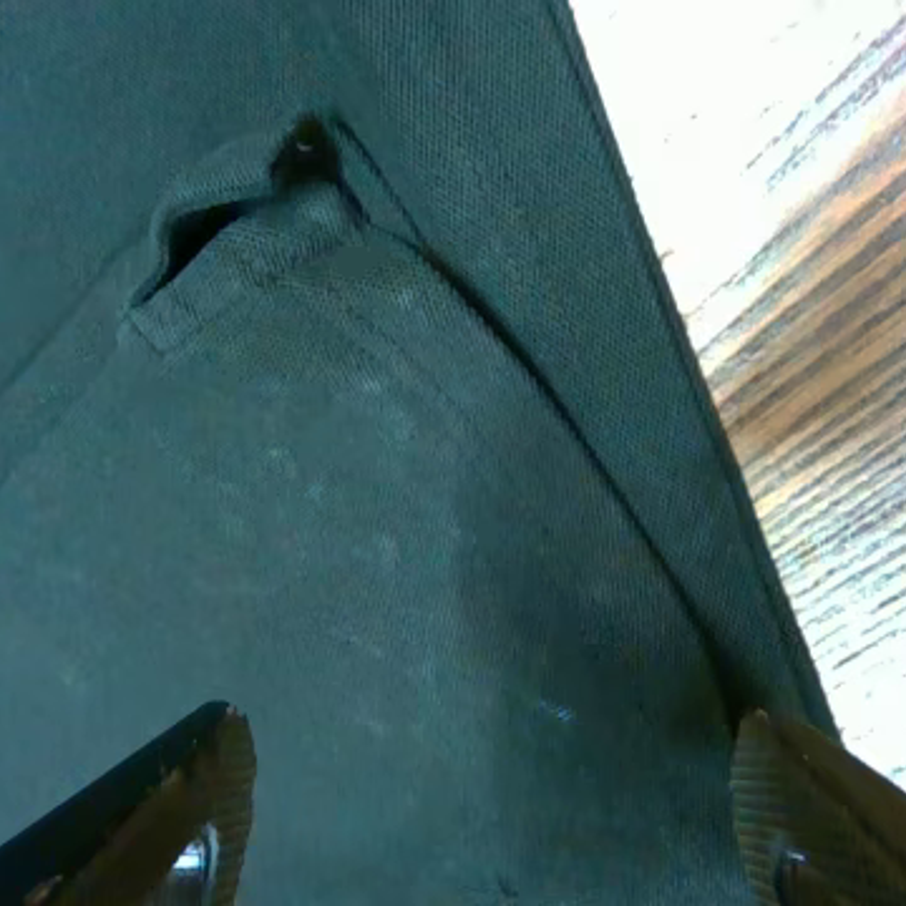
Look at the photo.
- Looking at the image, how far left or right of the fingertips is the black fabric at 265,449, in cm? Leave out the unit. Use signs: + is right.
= -4.4
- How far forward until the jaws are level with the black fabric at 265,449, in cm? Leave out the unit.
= 7.2
